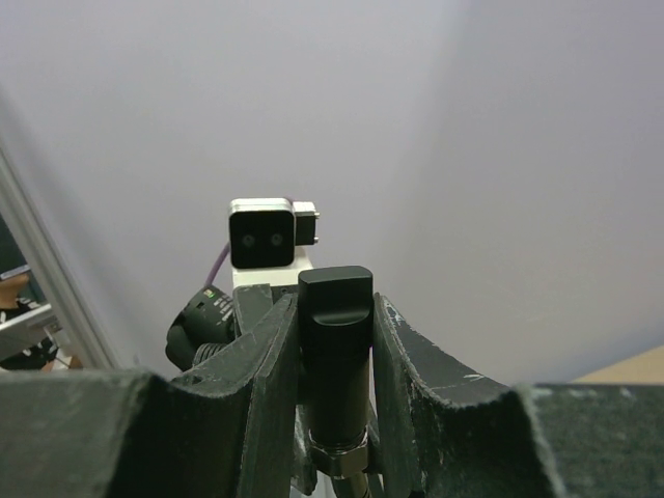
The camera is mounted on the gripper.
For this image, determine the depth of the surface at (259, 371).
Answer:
0.080 m
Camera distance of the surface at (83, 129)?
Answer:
0.565 m
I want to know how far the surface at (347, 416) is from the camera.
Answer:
0.145 m
